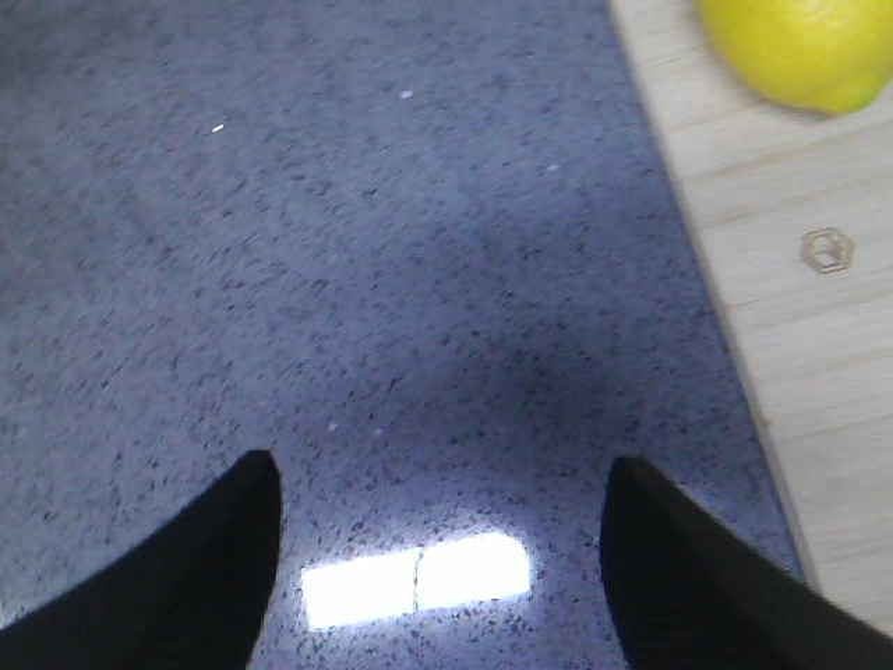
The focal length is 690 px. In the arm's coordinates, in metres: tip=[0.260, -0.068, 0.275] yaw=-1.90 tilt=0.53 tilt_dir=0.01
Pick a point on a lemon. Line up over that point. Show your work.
Lemon: pixel (811, 55)
Spot straight below the gripper: (508, 448)
Gap right in the image ~ 0.096 m
Gap up in the image ~ 0.128 m
Image right, in the arm's axes = (cos(yaw), sin(yaw)) = (cos(-1.90), sin(-1.90)) = (-0.323, -0.946)
Image up, in the arm's axes = (-sin(yaw), cos(yaw)) = (0.946, -0.323)
Move = gap right * image right + gap up * image up = 0.096 * (-0.323, -0.946) + 0.128 * (0.946, -0.323) = (0.090, -0.132) m
Goal = tip + move = (0.260, -0.068) + (0.090, -0.132) = (0.350, -0.200) m
Length of the move = sqrt(0.090**2 + (-0.132)**2) = 0.160 m
Lined up already (within 0.02 m)? 0.160 >= 0.02, so no
